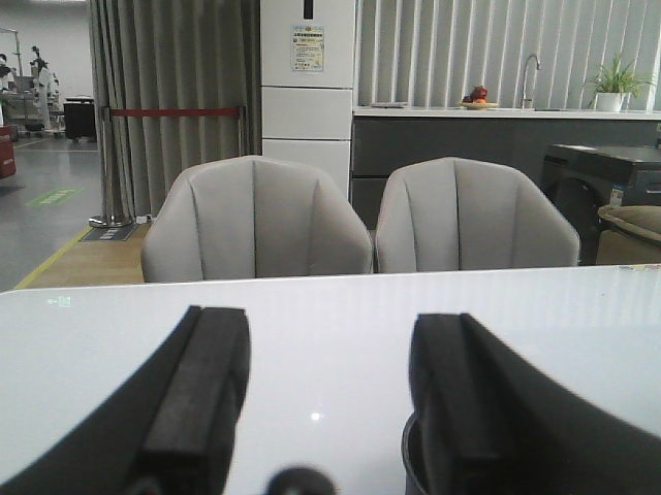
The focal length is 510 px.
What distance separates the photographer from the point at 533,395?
8.2cm

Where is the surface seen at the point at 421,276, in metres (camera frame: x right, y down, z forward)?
(0.165, 0.096, 0.926)

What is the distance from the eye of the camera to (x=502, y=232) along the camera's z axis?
124.7 cm

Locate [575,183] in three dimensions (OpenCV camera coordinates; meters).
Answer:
(1.055, -0.179, 2.202)

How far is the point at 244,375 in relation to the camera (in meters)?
0.108

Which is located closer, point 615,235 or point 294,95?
point 615,235

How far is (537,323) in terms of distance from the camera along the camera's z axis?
756 millimetres

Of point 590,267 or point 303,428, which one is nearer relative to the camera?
point 303,428

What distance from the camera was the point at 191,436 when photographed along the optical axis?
3.08 inches

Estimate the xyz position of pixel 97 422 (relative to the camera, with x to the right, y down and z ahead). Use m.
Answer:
(-0.034, 0.029, 0.075)

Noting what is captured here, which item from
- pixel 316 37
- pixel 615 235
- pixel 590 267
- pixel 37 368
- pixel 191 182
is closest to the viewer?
pixel 37 368

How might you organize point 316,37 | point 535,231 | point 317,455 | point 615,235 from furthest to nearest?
point 316,37 → point 615,235 → point 535,231 → point 317,455

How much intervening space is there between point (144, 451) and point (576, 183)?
2399 millimetres

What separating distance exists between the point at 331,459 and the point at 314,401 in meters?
0.092

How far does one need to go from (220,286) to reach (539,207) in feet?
2.571

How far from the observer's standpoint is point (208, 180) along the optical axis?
112.8 cm

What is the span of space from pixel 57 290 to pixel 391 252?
0.658 m

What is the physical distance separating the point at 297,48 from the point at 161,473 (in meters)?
3.281

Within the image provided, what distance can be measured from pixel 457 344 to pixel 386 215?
1075 millimetres

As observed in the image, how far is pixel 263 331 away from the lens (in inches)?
27.79

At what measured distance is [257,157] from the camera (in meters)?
1.219

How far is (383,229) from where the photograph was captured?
1.143m

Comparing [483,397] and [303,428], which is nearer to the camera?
[483,397]
